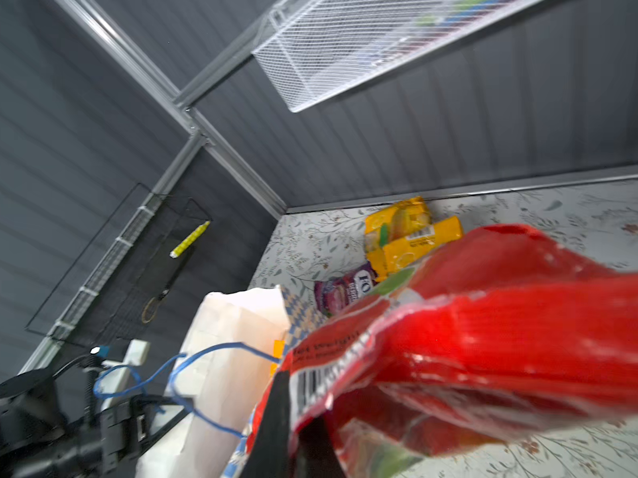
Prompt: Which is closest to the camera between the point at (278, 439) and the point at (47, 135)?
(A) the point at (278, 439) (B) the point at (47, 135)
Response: (A) the point at (278, 439)

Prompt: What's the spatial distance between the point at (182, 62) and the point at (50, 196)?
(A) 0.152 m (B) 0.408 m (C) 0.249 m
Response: (B) 0.408 m

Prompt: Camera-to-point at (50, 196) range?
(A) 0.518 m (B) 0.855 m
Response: (A) 0.518 m

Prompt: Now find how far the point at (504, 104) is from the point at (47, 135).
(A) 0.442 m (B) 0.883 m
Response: (B) 0.883 m

